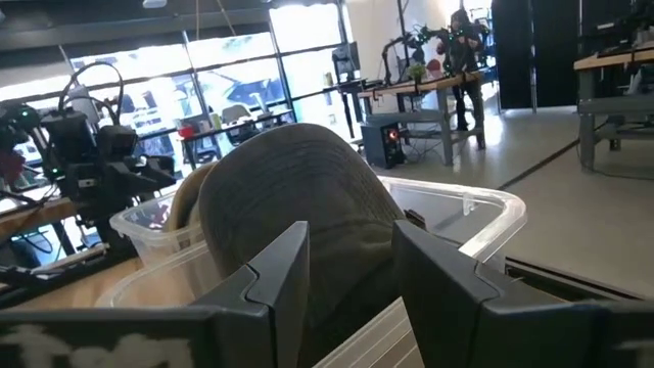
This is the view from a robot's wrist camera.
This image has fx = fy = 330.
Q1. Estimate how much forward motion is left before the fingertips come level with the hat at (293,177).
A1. 0.121 meters.

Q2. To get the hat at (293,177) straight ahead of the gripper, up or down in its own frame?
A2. Down.

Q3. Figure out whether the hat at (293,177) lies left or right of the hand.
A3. Left.

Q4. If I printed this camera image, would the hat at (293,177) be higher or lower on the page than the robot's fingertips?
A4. Higher.

